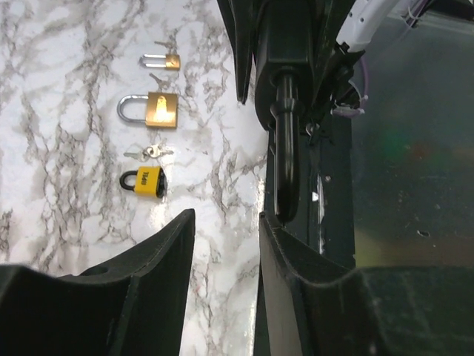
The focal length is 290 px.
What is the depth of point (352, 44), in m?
0.415
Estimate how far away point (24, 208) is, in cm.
42.4
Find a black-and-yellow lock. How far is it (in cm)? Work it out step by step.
Pixel: (150, 183)
Opposite edges: (120, 182), (166, 182)
Span in the image = 166 − 120 = 46 px
True span ≈ 7.2 cm
Distance from the camera = focal length × true span / span in the image = 290 × 7.2 / 46 = 45.4 cm
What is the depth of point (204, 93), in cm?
54.0
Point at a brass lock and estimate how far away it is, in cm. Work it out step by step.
Pixel: (161, 104)
Opposite edges: (117, 107), (177, 111)
Span in the image = √((177 − 117)² + (111 − 107)²) = 60 px
True span ≈ 10.4 cm
Distance from the camera = focal length × true span / span in the image = 290 × 10.4 / 60 = 50.3 cm
